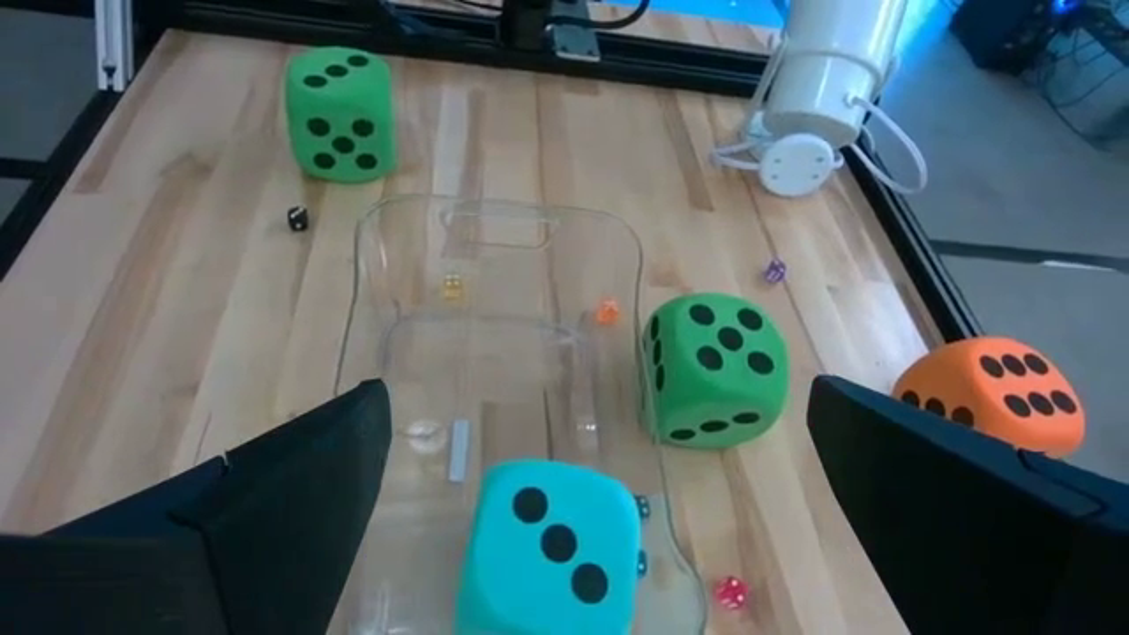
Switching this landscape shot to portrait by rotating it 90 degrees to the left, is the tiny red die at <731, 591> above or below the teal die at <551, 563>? Above
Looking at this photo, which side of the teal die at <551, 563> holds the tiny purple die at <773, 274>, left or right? Right
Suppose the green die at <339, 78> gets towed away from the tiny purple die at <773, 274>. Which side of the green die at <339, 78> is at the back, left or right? Right
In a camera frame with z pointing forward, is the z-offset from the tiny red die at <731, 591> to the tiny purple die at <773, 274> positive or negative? Positive
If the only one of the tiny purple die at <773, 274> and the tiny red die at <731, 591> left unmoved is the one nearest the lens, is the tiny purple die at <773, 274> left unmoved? No
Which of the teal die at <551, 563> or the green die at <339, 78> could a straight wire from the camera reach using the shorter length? The teal die
